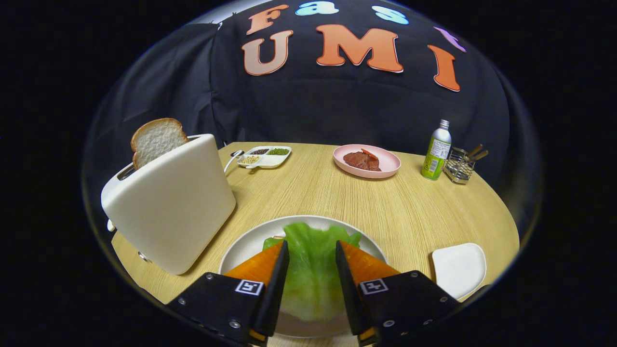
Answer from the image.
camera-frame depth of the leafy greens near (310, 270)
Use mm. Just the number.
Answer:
145
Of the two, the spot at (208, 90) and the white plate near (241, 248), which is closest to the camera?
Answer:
white plate near (241, 248)
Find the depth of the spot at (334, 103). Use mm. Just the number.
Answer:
623
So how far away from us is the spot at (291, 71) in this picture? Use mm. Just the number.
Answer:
572
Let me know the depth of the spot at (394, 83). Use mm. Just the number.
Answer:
478
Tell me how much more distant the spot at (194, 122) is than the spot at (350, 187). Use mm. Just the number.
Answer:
299
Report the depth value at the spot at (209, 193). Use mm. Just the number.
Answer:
198
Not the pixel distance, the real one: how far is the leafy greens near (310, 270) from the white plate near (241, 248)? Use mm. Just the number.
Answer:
100
